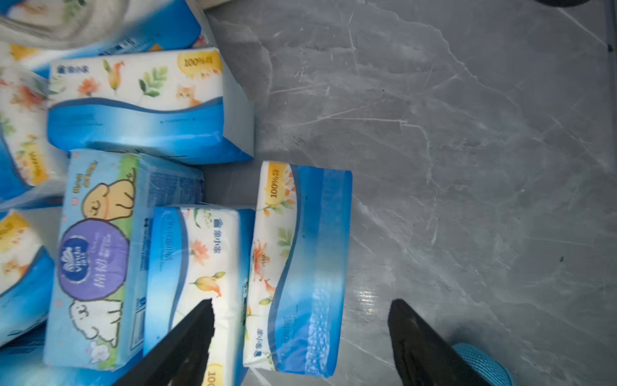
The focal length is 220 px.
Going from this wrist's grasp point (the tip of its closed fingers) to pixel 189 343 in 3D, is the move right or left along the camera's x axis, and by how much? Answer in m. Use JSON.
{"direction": "left", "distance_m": 0.040}

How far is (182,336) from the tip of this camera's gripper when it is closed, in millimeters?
47

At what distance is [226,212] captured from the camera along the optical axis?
151mm

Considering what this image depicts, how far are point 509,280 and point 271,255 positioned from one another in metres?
0.256

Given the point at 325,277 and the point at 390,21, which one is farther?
the point at 390,21

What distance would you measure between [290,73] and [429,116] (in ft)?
0.526

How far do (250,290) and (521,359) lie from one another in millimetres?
289

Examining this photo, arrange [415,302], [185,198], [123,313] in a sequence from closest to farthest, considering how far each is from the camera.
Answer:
[123,313] → [185,198] → [415,302]

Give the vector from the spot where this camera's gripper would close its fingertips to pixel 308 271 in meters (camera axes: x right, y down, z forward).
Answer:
(0.004, 0.001, 0.051)

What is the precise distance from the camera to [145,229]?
15.3 cm

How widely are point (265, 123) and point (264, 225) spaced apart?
0.135 meters

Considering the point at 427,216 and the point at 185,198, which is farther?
the point at 427,216

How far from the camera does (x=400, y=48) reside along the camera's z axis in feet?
0.795

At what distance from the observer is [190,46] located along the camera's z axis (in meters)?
0.190

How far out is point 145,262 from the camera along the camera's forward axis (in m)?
0.154

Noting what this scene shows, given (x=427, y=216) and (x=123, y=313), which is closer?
(x=123, y=313)

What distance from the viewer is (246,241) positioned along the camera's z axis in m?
0.162

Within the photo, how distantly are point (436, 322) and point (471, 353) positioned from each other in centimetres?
3.3

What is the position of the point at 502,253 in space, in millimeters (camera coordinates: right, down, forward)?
(211, 64, 228)

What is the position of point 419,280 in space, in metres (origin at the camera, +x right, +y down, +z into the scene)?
(0.125, 0.091, 0.231)

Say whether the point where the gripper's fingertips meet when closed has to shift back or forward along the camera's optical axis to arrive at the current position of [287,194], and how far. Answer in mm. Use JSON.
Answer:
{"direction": "forward", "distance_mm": 54}

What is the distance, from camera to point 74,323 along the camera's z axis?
0.139 meters

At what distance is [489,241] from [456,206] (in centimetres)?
4.7

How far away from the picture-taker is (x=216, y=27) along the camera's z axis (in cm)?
25.3

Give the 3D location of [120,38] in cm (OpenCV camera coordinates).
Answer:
(-13.8, -10.7, 16.4)

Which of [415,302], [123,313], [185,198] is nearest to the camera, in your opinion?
[123,313]

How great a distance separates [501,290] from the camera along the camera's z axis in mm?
226
